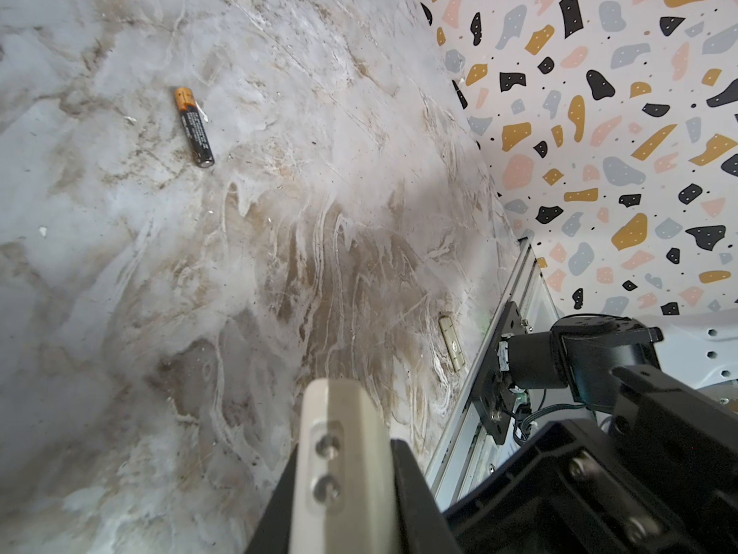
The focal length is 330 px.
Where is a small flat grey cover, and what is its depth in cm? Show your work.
Location: (451, 341)
Edge pixels: (443, 314), (460, 370)
Size in pixels = √((460 − 443)² + (370 − 314)²) = 59 px
Actual size ≈ 5.9 cm
Distance from the camera = focal length × actual size ÷ size in pixels = 330 × 5.9 ÷ 59 = 33.0 cm
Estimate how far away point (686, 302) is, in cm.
57.3
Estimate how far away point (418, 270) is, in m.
0.343
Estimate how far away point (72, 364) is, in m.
0.138
